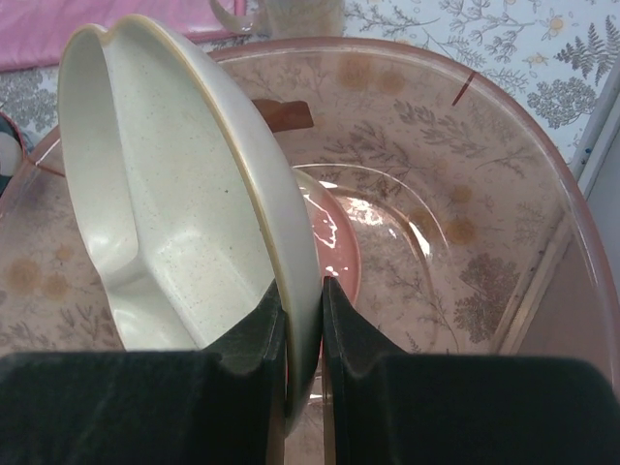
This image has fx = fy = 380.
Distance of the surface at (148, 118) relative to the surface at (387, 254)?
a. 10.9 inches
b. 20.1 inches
a. 10.9 inches
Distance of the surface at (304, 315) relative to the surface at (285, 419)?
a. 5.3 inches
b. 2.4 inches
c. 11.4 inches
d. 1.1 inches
d. 1.1 inches
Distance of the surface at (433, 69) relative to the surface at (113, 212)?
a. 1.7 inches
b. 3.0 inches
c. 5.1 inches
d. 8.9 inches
d. 8.9 inches
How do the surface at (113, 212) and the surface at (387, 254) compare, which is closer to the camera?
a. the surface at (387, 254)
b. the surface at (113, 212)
b. the surface at (113, 212)
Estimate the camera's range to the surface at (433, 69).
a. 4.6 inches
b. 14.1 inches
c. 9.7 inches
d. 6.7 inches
c. 9.7 inches
